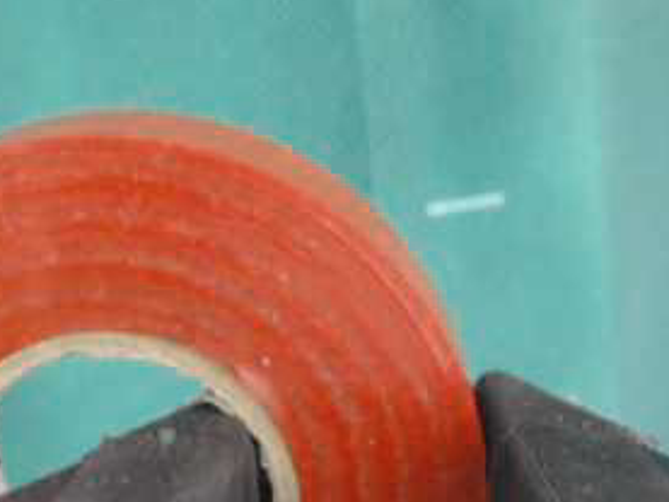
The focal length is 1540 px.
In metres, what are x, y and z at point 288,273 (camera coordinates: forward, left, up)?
(0.140, 0.004, -0.002)

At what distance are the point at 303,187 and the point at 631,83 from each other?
4.73 inches

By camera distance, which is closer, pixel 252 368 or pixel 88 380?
pixel 252 368

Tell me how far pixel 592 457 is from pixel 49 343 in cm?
5.3

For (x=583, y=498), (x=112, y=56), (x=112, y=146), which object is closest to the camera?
(x=583, y=498)

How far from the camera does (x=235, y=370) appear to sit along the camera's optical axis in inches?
5.59

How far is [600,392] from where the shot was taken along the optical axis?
9.96 inches

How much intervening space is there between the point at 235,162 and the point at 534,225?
0.383ft

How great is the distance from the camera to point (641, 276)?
25.4 cm

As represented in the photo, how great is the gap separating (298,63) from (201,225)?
107 mm

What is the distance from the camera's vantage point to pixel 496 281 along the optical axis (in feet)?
0.814

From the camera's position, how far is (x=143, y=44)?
241 mm

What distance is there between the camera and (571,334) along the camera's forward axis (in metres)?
0.251

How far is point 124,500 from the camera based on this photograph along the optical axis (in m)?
0.107

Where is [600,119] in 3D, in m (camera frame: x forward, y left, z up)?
(0.249, -0.043, 0.021)

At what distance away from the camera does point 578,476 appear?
0.366 ft

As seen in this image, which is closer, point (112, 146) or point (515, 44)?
point (112, 146)

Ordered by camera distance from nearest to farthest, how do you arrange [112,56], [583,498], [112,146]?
[583,498] → [112,146] → [112,56]

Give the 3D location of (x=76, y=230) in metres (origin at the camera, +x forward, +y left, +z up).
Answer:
(0.139, 0.023, 0.002)

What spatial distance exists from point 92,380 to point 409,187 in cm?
6.0

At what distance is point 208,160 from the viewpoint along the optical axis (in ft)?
0.453

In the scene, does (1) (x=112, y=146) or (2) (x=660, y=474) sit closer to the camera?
(2) (x=660, y=474)
